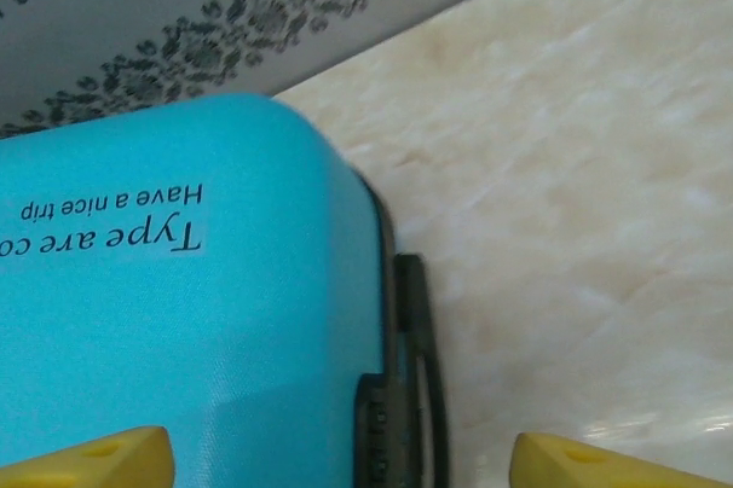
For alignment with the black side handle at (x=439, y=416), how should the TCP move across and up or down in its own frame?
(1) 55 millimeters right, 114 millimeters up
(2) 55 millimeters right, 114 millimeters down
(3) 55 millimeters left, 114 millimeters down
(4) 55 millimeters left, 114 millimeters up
(2) 55 millimeters right, 114 millimeters down

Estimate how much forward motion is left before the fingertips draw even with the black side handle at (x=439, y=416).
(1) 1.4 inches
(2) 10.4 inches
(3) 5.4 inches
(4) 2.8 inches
(3) 5.4 inches

